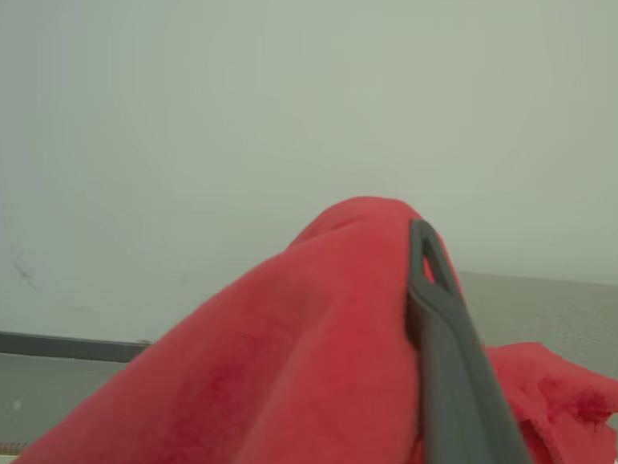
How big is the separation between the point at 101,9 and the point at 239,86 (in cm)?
17.9

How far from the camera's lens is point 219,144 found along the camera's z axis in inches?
23.13

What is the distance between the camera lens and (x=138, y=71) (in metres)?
0.551

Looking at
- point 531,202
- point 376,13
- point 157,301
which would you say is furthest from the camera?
point 157,301

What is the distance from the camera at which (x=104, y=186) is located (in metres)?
0.633

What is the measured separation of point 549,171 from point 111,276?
715mm

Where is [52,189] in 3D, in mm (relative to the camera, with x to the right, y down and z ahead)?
(-366, -62, 643)

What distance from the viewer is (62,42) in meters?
0.543

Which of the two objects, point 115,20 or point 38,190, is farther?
point 38,190

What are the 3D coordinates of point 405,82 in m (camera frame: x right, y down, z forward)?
(0.129, -0.202, 0.520)

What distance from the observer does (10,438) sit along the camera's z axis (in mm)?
646

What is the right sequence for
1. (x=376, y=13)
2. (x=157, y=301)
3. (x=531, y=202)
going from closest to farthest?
(x=376, y=13) → (x=531, y=202) → (x=157, y=301)

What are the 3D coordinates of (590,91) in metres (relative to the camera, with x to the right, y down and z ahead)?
(0.394, -0.198, 0.497)

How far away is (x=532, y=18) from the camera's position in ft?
1.521

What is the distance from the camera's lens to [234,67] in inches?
21.11

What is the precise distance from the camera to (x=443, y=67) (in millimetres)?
505

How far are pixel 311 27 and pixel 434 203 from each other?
302 mm

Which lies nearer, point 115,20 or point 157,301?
point 115,20

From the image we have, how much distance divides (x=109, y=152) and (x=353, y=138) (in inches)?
13.39

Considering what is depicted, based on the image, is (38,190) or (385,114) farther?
(38,190)

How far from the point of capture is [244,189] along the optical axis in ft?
2.021

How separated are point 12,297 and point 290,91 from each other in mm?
581

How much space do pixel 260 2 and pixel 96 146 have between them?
0.302 m
